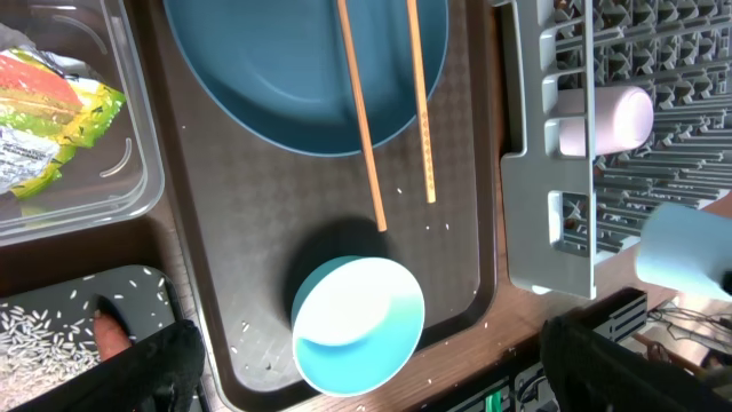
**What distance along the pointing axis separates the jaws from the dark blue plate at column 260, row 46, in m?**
0.23 metres.

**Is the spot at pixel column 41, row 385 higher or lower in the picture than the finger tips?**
Lower.

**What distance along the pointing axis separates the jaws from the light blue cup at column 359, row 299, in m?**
0.20 metres.

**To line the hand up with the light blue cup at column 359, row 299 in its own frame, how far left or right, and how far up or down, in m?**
Left 0.01 metres, then down 0.16 metres.

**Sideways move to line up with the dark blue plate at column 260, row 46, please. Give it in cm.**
Left 8 centimetres.

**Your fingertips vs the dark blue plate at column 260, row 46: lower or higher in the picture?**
Lower.

